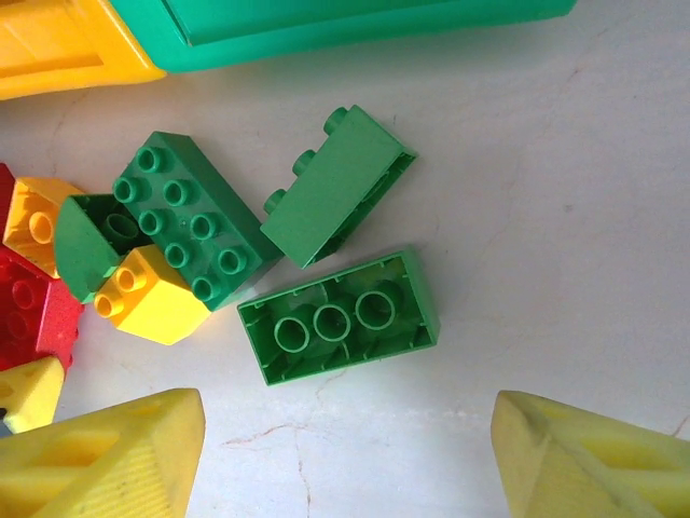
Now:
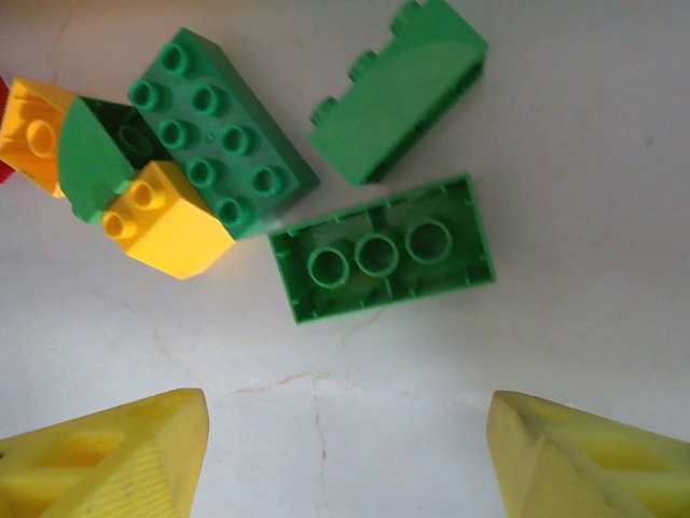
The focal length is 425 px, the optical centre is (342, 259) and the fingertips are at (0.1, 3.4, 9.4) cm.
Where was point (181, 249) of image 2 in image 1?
[165, 321]
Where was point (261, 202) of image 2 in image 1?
[229, 279]
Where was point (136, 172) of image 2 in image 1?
[120, 258]
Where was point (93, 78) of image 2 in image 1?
[87, 168]
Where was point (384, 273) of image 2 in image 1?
[340, 338]
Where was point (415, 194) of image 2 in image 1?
[359, 269]
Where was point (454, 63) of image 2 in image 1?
[377, 161]
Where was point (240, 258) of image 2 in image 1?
[217, 326]
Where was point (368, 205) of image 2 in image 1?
[320, 279]
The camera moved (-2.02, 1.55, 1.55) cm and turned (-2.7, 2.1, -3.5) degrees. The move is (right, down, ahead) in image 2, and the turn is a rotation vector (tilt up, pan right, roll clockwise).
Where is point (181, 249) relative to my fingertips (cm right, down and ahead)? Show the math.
Match in image 1: (165, 321)
Lens distortion: small
With the camera's turn undone = (165, 321) rotated by (2.7, -2.1, 3.5) degrees = (145, 290)
Disparity in y = 290 − 249 = 41 px
Pixels from centre = 290 − 259 = 31 px
Depth = (focal length × move down − pixels from centre × move ahead) / disparity = (425 × 1.55 − 31 × 1.55) / 41 = (658.75 − 48.05) / 41 = 610.7 / 41 = 14.9 cm
Right of the camera = (x − centre x) × depth / focal length = (181 − 342) × 14.9 / 425 = -5.6 cm
Down from the camera = (y − centre y) × depth / focal length = (249 − 259) × 14.9 / 425 = -0.4 cm
From the fingertips = (right, down, depth) − fingertips = (-5.6, -0.4, 14.9) − (0.1, 3.4, 9.4) = (-5.7, -3.8, 5.5) cm
Is that point where the fingertips would close? no
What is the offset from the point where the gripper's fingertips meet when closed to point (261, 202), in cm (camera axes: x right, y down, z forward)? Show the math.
Match in image 1: (229, 279)
Lens distortion: small
With the camera's turn undone = (229, 279) rotated by (2.7, -2.1, 3.5) degrees = (212, 252)
Disparity in y = 252 − 202 = 50 px
Pixels from centre = 252 − 259 = -7 px
Depth = (focal length × move down − pixels from centre × move ahead) / disparity = (425 × 1.55 − (-7) × 1.55) / 50 = (658.75 − (-10.85)) / 50 = 669.6 / 50 = 13.4 cm
Right of the camera = (x − centre x) × depth / focal length = (261 − 342) × 13.4 / 425 = -2.6 cm
Down from the camera = (y − centre y) × depth / focal length = (202 − 259) × 13.4 / 425 = -1.8 cm
From the fingertips = (right, down, depth) − fingertips = (-2.6, -1.8, 13.4) − (0.1, 3.4, 9.4) = (-2.7, -5.2, 4.0) cm
Is that point where the fingertips would close? no
